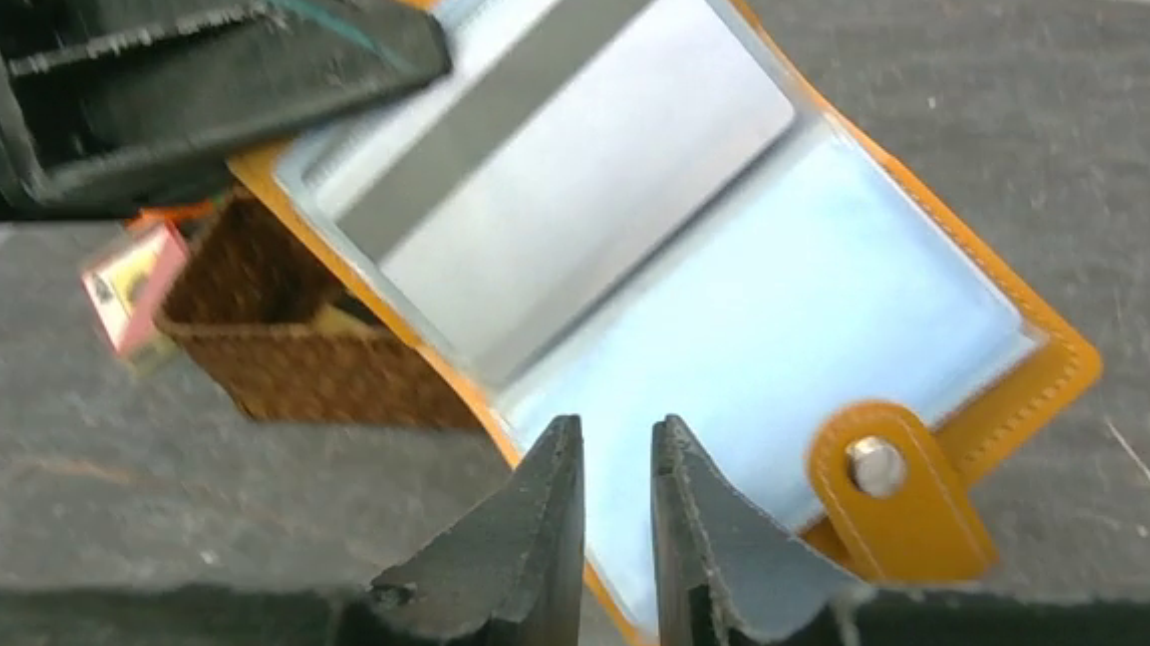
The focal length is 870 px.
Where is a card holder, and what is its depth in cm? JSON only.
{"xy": [615, 219], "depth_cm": 18.2}
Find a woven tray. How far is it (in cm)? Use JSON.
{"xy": [302, 372], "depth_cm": 40.8}
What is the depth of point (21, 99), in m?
0.16
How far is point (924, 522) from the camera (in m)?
0.15
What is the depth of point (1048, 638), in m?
0.03
